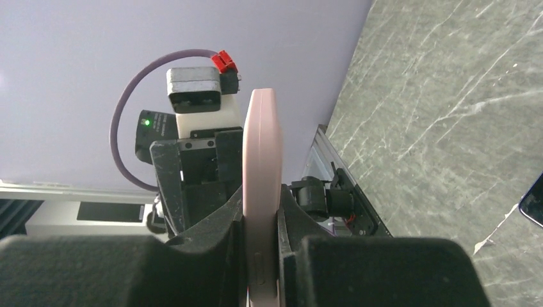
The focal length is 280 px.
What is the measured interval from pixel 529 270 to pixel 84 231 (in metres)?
3.729

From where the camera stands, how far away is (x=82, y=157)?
77.2cm

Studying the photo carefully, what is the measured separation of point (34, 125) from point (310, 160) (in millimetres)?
761

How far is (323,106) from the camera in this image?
818 mm

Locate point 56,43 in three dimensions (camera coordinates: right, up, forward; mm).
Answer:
(-497, 246, 619)

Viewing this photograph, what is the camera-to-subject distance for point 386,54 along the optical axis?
0.577 metres

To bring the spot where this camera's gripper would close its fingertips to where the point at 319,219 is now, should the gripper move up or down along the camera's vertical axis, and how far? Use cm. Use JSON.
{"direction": "down", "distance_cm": 12.4}

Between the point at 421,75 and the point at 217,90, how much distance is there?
398 mm

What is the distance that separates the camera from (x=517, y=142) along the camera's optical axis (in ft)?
1.054

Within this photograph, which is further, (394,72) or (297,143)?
(297,143)

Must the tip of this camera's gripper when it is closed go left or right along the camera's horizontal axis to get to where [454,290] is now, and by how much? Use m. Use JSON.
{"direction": "right", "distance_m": 0.025}

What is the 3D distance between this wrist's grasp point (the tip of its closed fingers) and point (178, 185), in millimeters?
117

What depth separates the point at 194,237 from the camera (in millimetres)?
75

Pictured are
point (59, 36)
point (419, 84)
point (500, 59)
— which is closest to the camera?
point (500, 59)

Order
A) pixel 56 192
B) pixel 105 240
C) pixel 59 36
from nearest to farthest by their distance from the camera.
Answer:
1. pixel 105 240
2. pixel 59 36
3. pixel 56 192

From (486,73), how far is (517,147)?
0.356ft

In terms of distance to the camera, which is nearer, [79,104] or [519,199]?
[519,199]

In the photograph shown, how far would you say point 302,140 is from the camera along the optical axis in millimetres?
872

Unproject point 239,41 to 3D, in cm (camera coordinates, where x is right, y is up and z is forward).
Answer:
(-9.2, 27.2, 67.8)

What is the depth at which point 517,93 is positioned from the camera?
0.326 m

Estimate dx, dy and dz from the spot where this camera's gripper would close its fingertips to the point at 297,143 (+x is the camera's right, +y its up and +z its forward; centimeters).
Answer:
(7.1, 4.6, 72.6)

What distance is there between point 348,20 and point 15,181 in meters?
1.012

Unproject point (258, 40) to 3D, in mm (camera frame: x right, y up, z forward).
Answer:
(-45, 276, 685)

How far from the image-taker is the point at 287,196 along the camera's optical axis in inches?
4.62

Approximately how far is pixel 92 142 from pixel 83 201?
0.199 m

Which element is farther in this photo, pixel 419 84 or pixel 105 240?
pixel 419 84

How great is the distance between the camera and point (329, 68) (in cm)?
75.7
